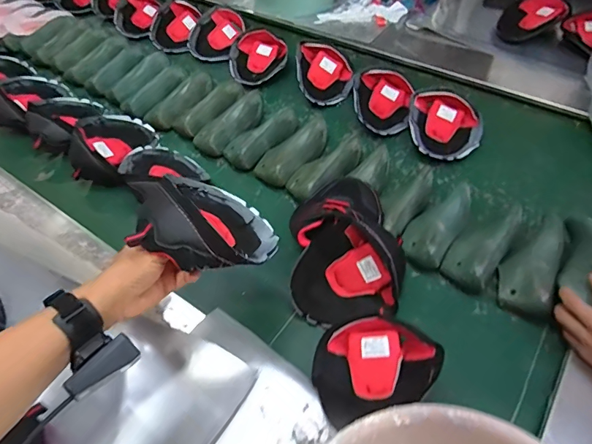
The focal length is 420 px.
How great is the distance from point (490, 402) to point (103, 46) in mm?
1147

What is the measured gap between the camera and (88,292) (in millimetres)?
423

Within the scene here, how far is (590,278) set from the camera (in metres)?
0.56

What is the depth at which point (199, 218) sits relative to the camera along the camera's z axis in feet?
1.66

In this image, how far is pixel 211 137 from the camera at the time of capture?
84.0 cm

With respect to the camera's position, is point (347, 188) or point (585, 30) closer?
point (347, 188)

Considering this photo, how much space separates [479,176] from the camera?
0.81m

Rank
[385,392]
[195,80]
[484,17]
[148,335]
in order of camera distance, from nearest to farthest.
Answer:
[385,392]
[148,335]
[195,80]
[484,17]

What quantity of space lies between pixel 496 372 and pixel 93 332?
509mm

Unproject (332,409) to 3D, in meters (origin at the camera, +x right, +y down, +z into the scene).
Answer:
(0.045, 0.232, 0.519)

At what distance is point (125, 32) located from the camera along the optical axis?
120.8cm

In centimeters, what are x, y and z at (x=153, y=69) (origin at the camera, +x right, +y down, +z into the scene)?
(-34.5, -37.0, 101.1)

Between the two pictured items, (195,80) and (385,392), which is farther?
(195,80)

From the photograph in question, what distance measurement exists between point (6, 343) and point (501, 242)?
0.63 metres

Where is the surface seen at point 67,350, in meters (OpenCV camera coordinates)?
(-0.217, 0.123, 0.398)

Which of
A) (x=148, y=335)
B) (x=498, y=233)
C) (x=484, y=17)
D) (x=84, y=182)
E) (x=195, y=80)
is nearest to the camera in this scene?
(x=148, y=335)

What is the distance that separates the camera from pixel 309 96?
3.128 feet

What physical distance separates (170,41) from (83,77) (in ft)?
0.90

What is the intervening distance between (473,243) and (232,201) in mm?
379

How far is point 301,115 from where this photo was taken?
3.149ft

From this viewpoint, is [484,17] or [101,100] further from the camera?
[484,17]

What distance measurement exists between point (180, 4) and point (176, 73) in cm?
33.5

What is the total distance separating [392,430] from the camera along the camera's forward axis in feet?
1.29
